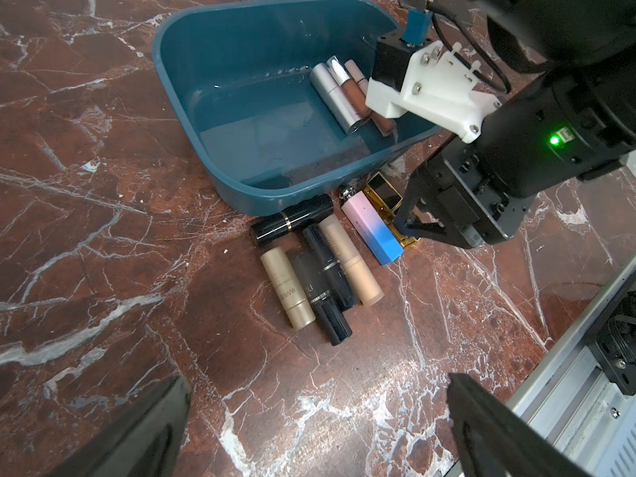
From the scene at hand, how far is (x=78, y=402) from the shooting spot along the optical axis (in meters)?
0.172

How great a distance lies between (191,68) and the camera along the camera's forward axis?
0.237 metres

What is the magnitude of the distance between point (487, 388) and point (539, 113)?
9.36 inches

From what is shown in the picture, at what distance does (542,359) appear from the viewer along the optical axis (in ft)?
0.963

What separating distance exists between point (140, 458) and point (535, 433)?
104 mm

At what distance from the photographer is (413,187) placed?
20.5cm

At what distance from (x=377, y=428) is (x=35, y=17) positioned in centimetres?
45.1

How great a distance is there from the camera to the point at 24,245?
7.35 inches

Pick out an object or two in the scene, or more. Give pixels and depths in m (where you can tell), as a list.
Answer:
- brown gloss tube (353, 88): 0.298 m
- black lipstick (291, 220): 0.234 m
- beige lipstick (287, 288): 0.216 m
- tan lipstick (351, 260): 0.241 m
- storage box (167, 70)
- pink-and-blue lipstick (372, 229): 0.254 m

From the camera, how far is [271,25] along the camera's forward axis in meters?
0.249

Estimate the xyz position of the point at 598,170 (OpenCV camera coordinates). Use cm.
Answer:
(15.4, -3.5, 14.8)

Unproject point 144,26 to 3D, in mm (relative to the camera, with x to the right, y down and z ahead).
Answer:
(-177, -202, 268)

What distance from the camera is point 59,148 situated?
0.696 ft

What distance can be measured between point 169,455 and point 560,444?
362 mm

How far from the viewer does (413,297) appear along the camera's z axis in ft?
0.882

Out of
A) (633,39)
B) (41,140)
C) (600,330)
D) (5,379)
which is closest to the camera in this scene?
(633,39)

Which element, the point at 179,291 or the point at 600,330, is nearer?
the point at 179,291

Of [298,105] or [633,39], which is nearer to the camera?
[633,39]
